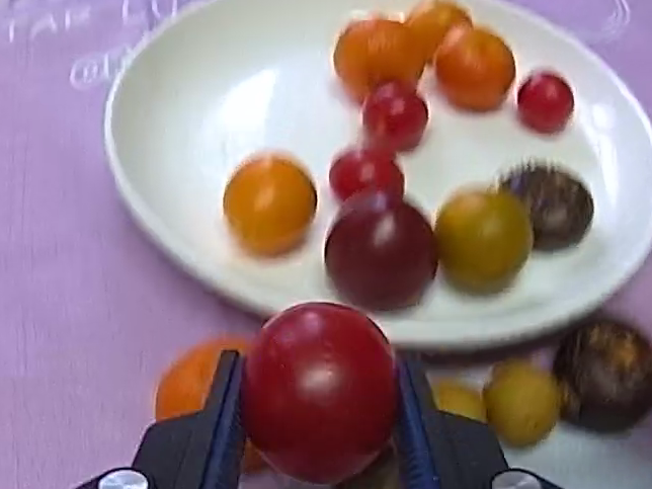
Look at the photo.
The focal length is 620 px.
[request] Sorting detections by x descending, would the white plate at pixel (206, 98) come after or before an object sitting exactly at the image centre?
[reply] after
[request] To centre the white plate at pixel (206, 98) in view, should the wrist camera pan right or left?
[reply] left
